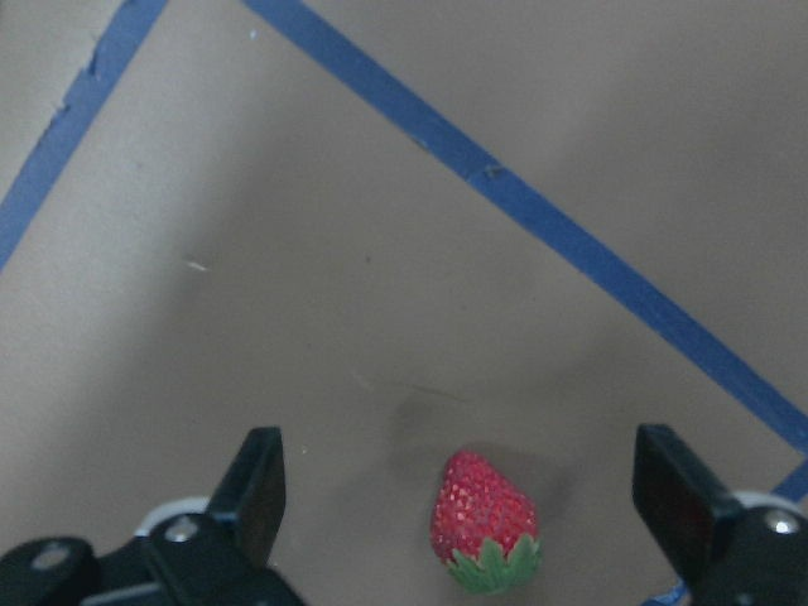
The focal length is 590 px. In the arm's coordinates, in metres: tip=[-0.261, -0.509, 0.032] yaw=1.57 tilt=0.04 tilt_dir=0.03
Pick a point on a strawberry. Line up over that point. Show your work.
Strawberry: pixel (484, 535)
Where the gripper would land: (452, 406)
Offset right in the image ~ 0.008 m
Offset up in the image ~ -0.030 m
Image right, in the arm's axes = (cos(yaw), sin(yaw)) = (cos(1.57), sin(1.57)) = (0.001, 1.000)
Image up, in the arm's axes = (-sin(yaw), cos(yaw)) = (-1.000, 0.001)
Move = offset right * image right + offset up * image up = 0.008 * (0.001, 1.000) + (-0.030) * (-1.000, 0.001) = (0.030, 0.008) m
New position = tip + move = (-0.261, -0.509) + (0.030, 0.008) = (-0.231, -0.501) m
Length of the move = sqrt(0.030**2 + 0.008**2) = 0.031 m
Lined up to begin with (within 0.02 m)? 0.031 >= 0.02, so no
